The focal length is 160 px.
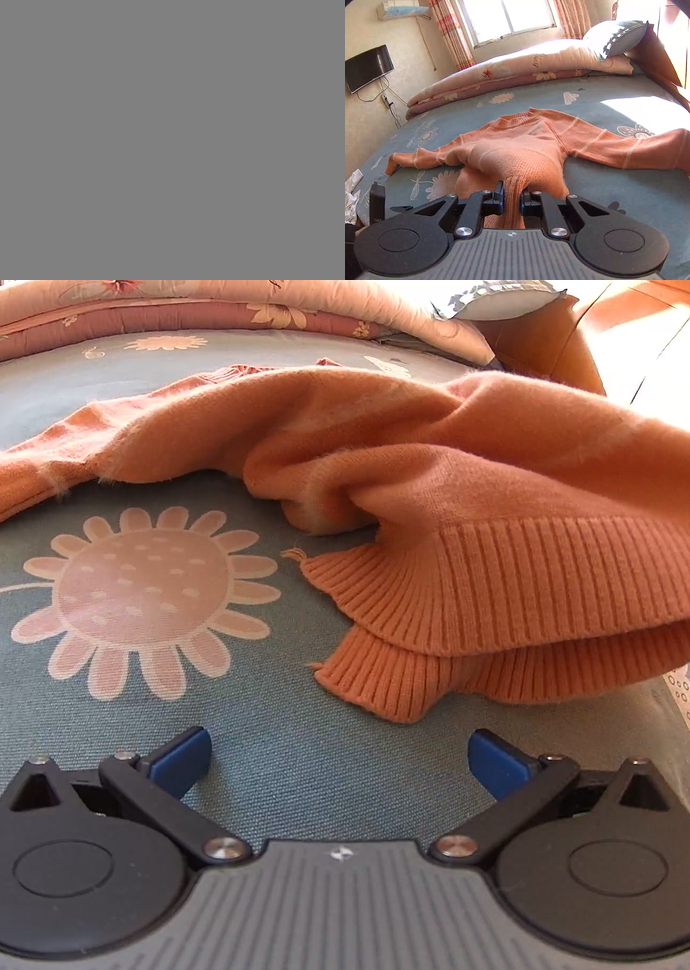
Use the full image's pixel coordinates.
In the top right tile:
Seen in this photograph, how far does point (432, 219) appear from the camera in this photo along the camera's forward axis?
0.200 feet

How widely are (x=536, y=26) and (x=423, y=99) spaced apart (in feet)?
6.455

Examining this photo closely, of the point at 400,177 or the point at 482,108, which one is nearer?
the point at 400,177

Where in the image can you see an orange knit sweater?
(522, 146)

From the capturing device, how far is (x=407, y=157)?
57.6cm

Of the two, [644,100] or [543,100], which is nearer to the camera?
[644,100]

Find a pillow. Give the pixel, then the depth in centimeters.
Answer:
(617, 39), 56.2 centimeters

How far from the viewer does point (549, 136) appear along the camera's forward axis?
407mm

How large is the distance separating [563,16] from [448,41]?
1.881 meters

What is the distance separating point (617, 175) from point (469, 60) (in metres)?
2.718

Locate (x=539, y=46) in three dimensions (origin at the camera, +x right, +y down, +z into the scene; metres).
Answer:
(0.185, -0.685, 0.921)

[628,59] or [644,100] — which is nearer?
[644,100]

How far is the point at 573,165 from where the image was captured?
35.4 cm

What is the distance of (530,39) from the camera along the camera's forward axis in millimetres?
2021

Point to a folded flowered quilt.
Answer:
[517, 69]

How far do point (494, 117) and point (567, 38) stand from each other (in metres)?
1.923

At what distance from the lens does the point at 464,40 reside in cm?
216.4

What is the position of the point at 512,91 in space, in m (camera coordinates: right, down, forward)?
(0.008, -0.339, 0.918)

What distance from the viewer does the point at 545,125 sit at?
465 mm

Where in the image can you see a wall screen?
[369, 66]

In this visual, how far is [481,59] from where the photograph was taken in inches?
94.05
